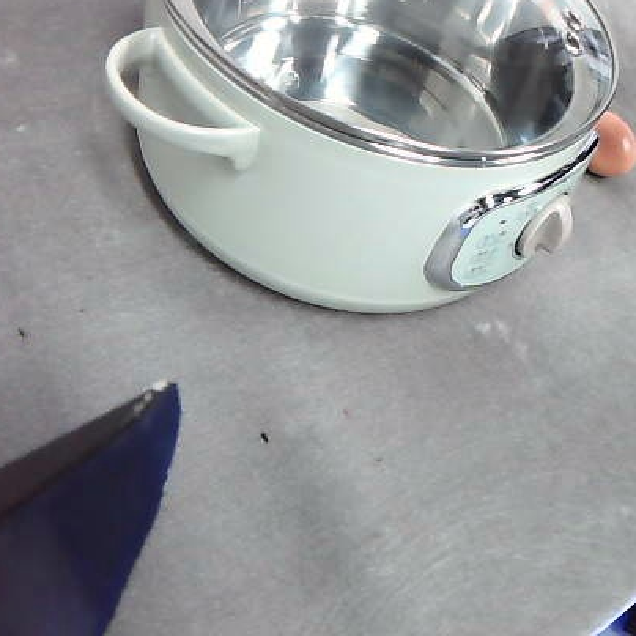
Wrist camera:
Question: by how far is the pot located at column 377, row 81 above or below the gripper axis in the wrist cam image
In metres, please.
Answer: 0.017 m up

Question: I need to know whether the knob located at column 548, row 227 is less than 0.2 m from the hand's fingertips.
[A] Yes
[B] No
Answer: B

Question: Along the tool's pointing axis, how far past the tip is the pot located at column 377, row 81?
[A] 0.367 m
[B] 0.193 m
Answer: A

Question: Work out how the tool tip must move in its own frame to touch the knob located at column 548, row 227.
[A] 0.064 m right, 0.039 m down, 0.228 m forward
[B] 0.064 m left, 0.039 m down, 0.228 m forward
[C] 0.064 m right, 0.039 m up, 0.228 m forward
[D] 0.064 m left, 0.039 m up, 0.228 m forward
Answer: A

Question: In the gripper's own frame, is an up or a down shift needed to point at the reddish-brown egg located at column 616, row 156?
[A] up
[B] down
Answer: B

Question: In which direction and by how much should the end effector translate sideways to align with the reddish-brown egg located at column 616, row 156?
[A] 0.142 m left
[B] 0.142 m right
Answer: B

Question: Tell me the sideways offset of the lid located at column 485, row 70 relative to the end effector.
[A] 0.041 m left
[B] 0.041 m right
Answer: B

